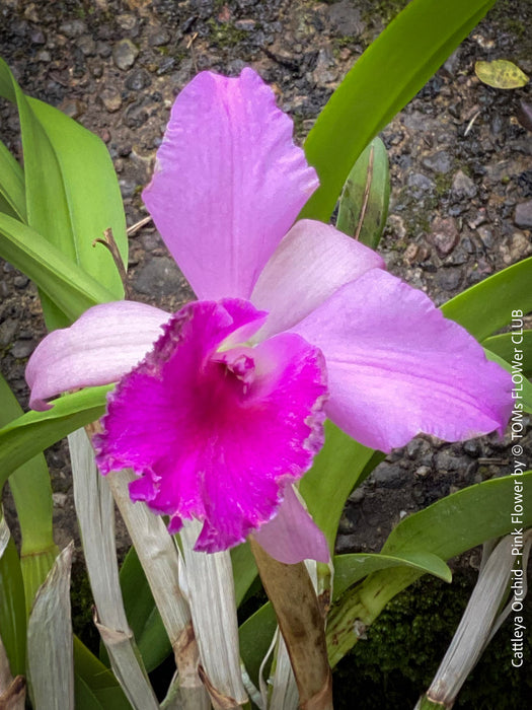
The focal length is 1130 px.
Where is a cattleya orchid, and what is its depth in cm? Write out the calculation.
Position in the image: (261, 337)
Edges: (197, 77), (322, 560)
Size in the image = sqrt((322 - 197)**2 + (560 - 77)**2) = 499 px
Actual size ~ 12.9 cm
Depth = focal length * actual size / size in the image = 1130 * 12.9 / 499 = 29.2 cm
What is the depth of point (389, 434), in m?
0.29
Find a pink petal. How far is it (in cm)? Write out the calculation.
Position in the image: (217, 421)
Edges: (170, 526), (261, 313)
Size in the image = sqrt((261 - 170)**2 + (526 - 313)**2) = 232 px
Actual size ~ 5.8 cm
Depth = focal length * actual size / size in the image = 1130 * 5.8 / 232 = 28.2 cm
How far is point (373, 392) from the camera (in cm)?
29.3
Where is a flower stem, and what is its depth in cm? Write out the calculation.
Position in the image: (299, 627)
Edges: (250, 538), (325, 708)
Size in the image = sqrt((325 - 250)**2 + (708 - 538)**2) = 186 px
Actual size ~ 5.8 cm
Depth = focal length * actual size / size in the image = 1130 * 5.8 / 186 = 35.2 cm
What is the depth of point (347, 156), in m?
0.35
